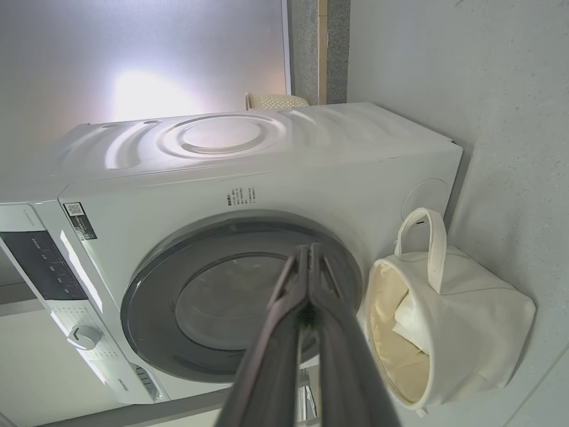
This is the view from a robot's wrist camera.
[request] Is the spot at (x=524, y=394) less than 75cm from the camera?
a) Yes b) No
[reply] a
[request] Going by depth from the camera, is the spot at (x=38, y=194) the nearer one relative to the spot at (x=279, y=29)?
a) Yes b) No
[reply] a
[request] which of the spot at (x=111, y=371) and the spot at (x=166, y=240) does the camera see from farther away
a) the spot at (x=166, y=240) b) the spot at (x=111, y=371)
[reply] b
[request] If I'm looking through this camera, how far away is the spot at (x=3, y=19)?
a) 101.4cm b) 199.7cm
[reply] a
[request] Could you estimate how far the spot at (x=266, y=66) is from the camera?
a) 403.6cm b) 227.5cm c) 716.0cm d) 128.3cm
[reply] d
